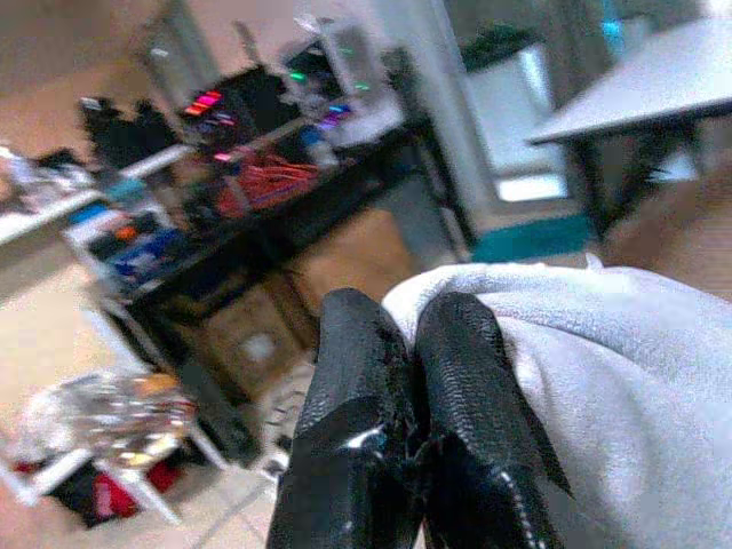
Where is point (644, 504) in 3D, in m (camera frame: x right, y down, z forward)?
(0.041, 0.035, 0.070)

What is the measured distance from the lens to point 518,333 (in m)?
0.08

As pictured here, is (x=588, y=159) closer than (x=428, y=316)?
No

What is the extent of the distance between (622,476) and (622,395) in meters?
0.01

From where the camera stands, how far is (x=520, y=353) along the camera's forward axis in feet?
0.27

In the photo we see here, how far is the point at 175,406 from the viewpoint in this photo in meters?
1.32

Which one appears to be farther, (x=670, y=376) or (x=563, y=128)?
(x=563, y=128)

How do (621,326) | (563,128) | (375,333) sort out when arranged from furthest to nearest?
(563,128), (621,326), (375,333)

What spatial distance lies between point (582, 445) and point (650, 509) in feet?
0.04

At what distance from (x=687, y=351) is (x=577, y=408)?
40 mm

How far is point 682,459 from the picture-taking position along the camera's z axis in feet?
0.24

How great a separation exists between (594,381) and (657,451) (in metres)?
0.01

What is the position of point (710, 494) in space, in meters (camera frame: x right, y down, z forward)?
(0.053, 0.035, 0.073)

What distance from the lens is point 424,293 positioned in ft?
0.32

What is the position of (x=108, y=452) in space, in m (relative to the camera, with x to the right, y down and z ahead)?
(-0.710, 0.495, 1.258)

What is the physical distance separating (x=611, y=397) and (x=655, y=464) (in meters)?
0.01

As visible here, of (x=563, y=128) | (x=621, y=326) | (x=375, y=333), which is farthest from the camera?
(x=563, y=128)

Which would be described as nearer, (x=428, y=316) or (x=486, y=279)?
(x=428, y=316)

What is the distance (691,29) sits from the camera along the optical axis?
3.290 feet

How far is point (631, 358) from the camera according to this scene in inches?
3.68

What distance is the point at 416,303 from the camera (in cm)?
9.4

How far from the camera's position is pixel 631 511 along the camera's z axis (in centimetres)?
6.9

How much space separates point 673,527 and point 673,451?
0.01 meters
